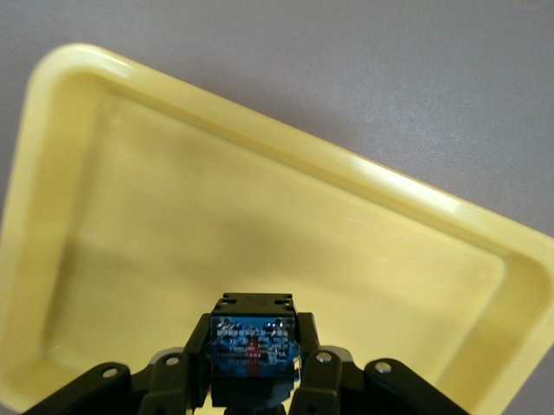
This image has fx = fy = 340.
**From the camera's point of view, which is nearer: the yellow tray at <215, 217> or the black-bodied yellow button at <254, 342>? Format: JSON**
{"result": "black-bodied yellow button"}

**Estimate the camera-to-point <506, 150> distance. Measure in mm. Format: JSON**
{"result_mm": 193}

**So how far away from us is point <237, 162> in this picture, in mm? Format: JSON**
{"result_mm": 214}

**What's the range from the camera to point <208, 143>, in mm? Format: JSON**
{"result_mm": 213}

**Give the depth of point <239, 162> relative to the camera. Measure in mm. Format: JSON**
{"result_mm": 214}

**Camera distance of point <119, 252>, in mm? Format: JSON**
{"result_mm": 238}

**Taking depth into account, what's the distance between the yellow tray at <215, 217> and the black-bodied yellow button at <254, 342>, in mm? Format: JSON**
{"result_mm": 110}

